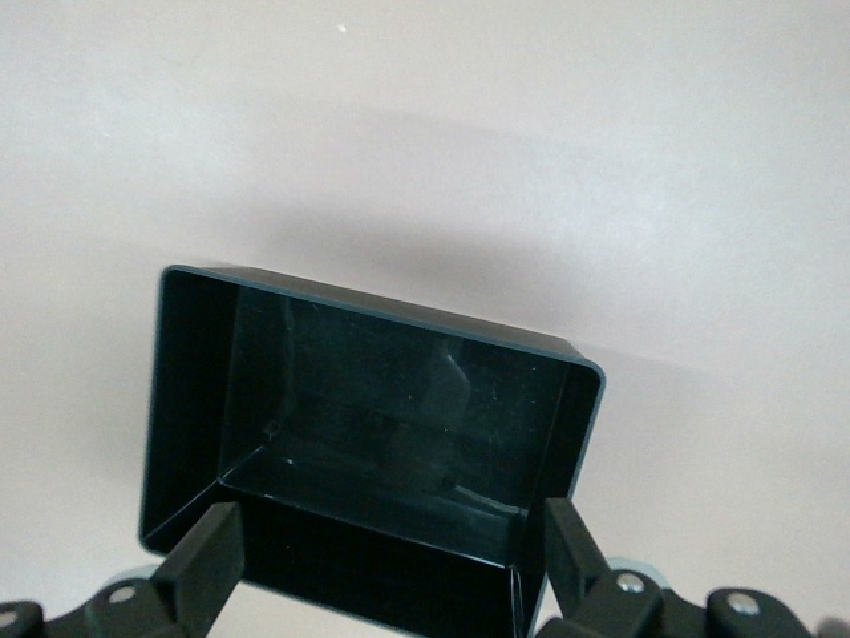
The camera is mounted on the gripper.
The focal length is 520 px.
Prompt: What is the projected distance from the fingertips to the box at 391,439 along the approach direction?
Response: 29.6 cm

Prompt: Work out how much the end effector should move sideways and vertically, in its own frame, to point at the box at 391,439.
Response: 2.0 cm to the left, 8.2 cm down

